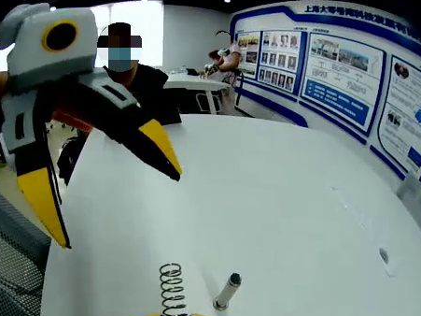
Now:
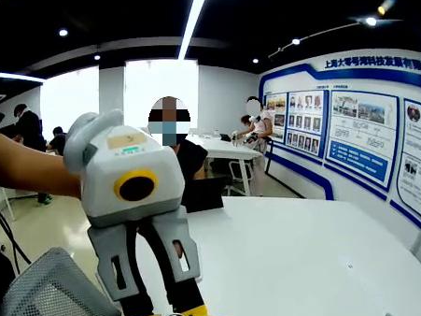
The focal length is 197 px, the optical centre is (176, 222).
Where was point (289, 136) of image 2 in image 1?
[262, 72]
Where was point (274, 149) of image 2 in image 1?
[245, 84]
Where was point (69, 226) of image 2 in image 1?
hidden
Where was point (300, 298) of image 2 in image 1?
[277, 212]
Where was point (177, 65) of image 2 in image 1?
[141, 7]
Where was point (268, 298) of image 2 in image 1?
[235, 210]
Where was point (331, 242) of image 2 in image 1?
[309, 161]
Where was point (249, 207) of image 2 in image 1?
[214, 124]
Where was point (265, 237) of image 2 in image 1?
[230, 149]
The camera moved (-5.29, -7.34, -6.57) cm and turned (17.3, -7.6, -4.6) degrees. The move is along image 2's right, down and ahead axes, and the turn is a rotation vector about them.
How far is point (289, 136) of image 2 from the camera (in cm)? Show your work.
In image 1: (262, 72)
Lens distortion: too large to triangulate
Depth ≈ 294.6 cm
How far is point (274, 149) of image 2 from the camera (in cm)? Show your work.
In image 1: (245, 84)
Lens distortion: too large to triangulate
Depth ≈ 354.5 cm
